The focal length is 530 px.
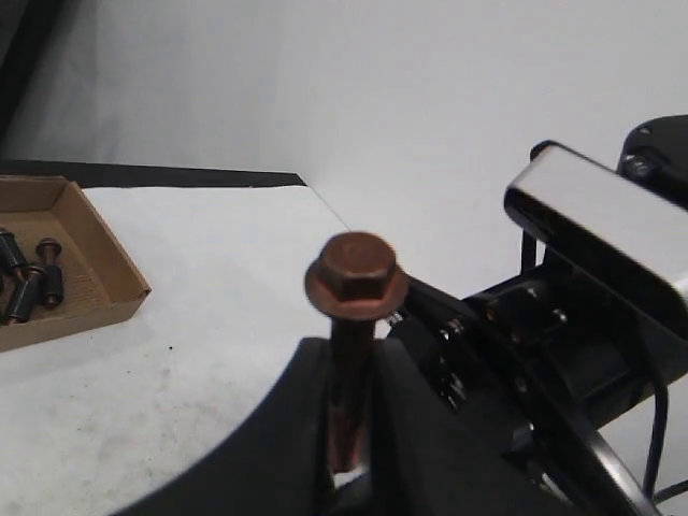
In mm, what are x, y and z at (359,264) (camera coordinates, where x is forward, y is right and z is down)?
(96, 3, 5)

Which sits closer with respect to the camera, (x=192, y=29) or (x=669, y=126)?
(x=669, y=126)

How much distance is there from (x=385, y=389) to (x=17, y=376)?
0.405 meters

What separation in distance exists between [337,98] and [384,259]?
851 mm

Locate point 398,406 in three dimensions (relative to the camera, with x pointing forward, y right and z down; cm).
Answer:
(8.7, 0.9, 2.8)

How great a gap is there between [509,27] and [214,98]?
605 millimetres

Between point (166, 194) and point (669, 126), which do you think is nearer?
point (669, 126)

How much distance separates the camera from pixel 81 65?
132.9 cm

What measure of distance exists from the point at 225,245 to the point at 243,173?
0.214 m

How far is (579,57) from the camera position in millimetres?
678

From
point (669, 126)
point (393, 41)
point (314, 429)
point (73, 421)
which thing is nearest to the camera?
point (314, 429)

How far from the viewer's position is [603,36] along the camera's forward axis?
65.8 cm

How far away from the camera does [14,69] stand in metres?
1.409

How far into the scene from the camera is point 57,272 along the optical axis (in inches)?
18.49

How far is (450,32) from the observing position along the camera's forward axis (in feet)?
2.544

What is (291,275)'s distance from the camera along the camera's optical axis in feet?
2.375

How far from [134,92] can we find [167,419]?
970mm

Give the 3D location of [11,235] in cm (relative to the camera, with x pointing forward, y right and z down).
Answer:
(47.0, -29.2, 0.1)

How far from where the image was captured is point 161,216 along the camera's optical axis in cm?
64.9

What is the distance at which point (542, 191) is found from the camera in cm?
16.3

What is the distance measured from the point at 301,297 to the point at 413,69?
0.395 m

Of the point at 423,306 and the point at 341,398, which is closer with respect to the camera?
the point at 341,398

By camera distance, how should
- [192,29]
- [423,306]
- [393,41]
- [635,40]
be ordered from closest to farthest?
1. [423,306]
2. [635,40]
3. [393,41]
4. [192,29]
